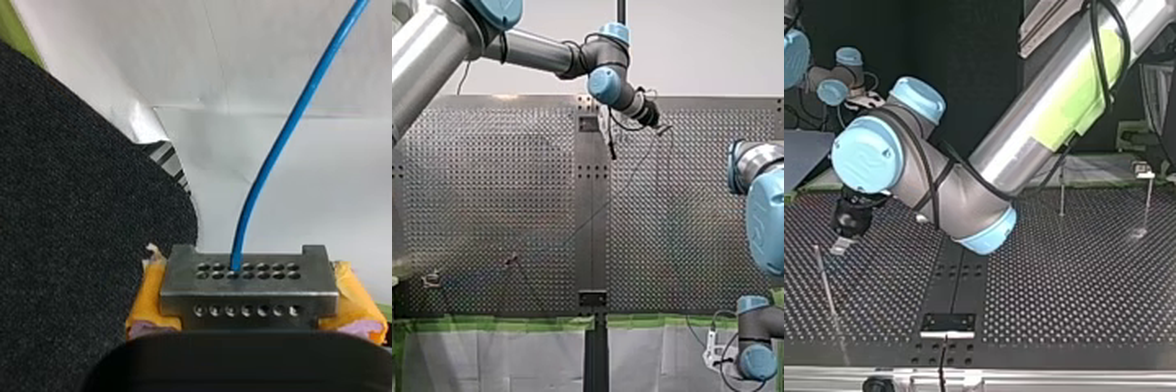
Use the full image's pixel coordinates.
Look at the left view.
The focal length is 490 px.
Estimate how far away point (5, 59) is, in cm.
45.2
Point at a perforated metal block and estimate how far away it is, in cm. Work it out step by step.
Location: (250, 283)
Opposite edges: (160, 287), (335, 287)
Size in pixels = 335 - 160 = 175 px
True size ≈ 4.1 cm
Depth = focal length · true size / size in pixels = 490 · 4.1 / 175 = 11.5 cm
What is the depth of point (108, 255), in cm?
42.6
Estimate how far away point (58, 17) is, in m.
0.420
